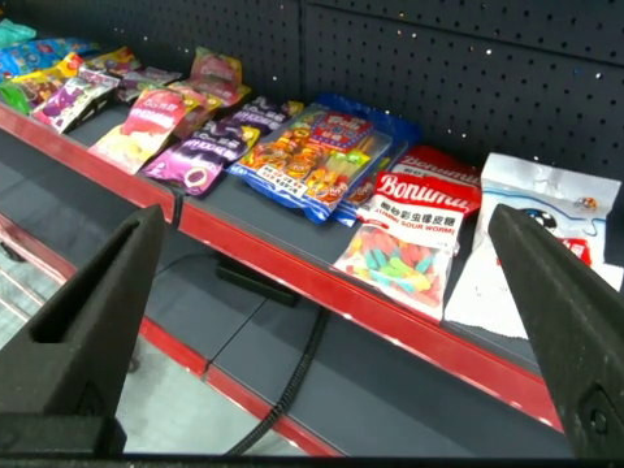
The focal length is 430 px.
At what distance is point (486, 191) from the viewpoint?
51.4 cm

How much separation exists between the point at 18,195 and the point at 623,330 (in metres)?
1.431

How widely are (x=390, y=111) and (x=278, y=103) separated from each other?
21.7 cm

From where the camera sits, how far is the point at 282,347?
881 mm

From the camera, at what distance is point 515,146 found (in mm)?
602

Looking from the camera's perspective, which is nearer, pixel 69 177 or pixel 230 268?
pixel 230 268

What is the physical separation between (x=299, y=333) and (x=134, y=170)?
47.3cm

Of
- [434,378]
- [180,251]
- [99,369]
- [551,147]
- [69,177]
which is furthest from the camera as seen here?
[69,177]

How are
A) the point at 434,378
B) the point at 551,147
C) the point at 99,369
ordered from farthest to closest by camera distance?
the point at 434,378 → the point at 551,147 → the point at 99,369

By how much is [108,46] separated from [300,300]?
2.359ft

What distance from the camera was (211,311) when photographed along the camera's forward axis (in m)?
0.940

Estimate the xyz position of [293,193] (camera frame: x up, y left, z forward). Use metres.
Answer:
(0.051, 0.023, 0.540)

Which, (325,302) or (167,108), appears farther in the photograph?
(167,108)

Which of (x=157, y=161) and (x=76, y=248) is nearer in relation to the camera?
(x=157, y=161)

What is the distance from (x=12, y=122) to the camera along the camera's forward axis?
2.510ft

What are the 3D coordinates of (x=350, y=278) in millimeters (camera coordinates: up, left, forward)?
(-50, -43, 482)

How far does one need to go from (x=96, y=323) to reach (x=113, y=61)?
0.951m

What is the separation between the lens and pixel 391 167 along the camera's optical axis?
61.2 cm

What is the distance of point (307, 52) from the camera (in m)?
0.682

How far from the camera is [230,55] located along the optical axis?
773 millimetres

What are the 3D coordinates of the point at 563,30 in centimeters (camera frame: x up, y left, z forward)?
(22.7, -28.0, 49.1)

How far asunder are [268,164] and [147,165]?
0.200 m

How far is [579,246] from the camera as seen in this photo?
463 millimetres
